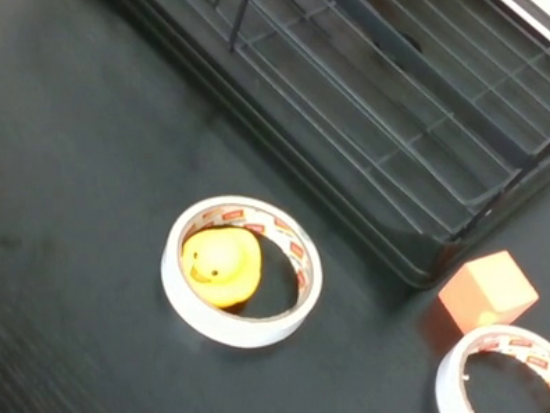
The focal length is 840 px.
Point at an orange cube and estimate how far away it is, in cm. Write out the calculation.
Location: (489, 291)
Opposite edges: (451, 317), (521, 271)
Size in pixels = √((521 - 451)² + (317 - 271)²) = 84 px
Actual size ≈ 5.1 cm
Distance = focal length · actual size / size in pixels = 840 · 5.1 / 84 = 51.0 cm
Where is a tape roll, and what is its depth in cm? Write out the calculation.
Location: (261, 217)
Opposite edges: (168, 235), (313, 308)
Size in pixels = √((313 - 168)² + (308 - 235)²) = 162 px
Actual size ≈ 9.2 cm
Distance = focal length · actual size / size in pixels = 840 · 9.2 / 162 = 47.7 cm
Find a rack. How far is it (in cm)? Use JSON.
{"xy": [415, 99], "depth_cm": 61.5}
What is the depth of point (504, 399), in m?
0.511
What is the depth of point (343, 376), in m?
0.482
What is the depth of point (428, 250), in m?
0.522
